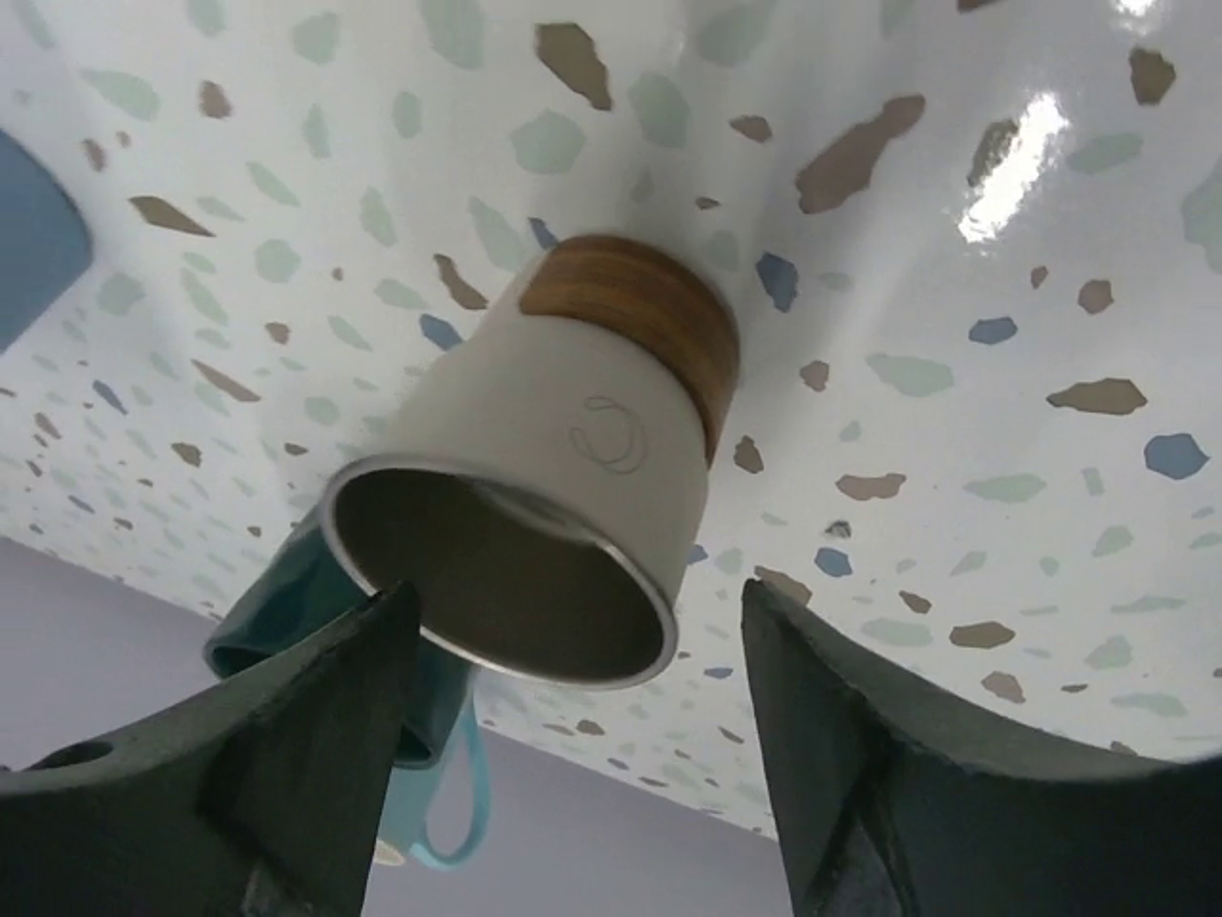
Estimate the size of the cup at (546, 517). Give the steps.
True size ≈ 10.7 cm
Endpoints: (437, 642), (728, 311)
Apparent size = sqrt((728 - 437)^2 + (642 - 311)^2) = 441 px
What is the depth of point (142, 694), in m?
0.501
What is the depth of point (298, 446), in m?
0.298
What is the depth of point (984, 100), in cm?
13.4
